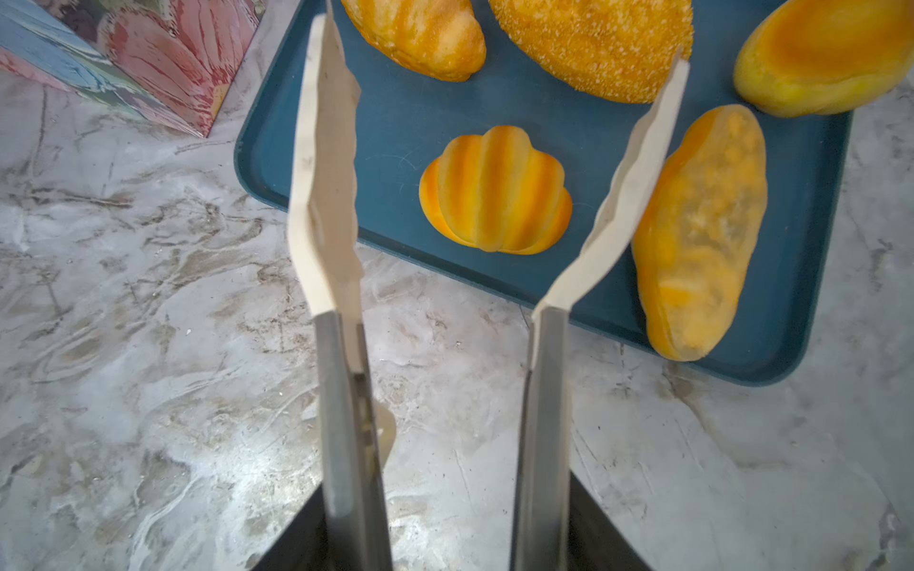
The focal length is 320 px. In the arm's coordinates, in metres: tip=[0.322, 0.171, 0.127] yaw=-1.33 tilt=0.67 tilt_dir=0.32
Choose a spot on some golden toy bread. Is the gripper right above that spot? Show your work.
Golden toy bread: at (426, 34)
Spot straight below the gripper: (456, 404)
Gap right in the image: about -0.015 m
Gap up in the image: about 0.212 m
Image right, in the arm's axes = (cos(yaw), sin(yaw)) = (cos(-1.33), sin(-1.33)) = (0.238, -0.971)
Image up, in the arm's axes = (-sin(yaw), cos(yaw)) = (0.971, 0.238)
Move = gap right * image right + gap up * image up = -0.015 * (0.238, -0.971) + 0.212 * (0.971, 0.238) = (0.202, 0.065) m
New position = tip + move = (0.322, 0.171) + (0.202, 0.065) = (0.524, 0.236) m
Distance to move = sqrt(0.202^2 + 0.065^2) = 0.212 m
Lined up (within 0.02 m)? 0.212 >= 0.02, so no
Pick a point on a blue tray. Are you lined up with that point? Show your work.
Blue tray: at (417, 112)
Spot straight below the gripper: (456, 404)
Gap right in the image: about -0.026 m
Gap up in the image: about 0.185 m
Image right, in the arm's axes = (cos(yaw), sin(yaw)) = (cos(-1.33), sin(-1.33)) = (0.238, -0.971)
Image up, in the arm's axes = (-sin(yaw), cos(yaw)) = (0.971, 0.238)
Move = gap right * image right + gap up * image up = -0.026 * (0.238, -0.971) + 0.185 * (0.971, 0.238) = (0.173, 0.069) m
New position = tip + move = (0.322, 0.171) + (0.173, 0.069) = (0.495, 0.240) m
Distance to move = sqrt(0.173^2 + 0.069^2) = 0.186 m
Lined up (within 0.02 m)? 0.186 >= 0.02, so no
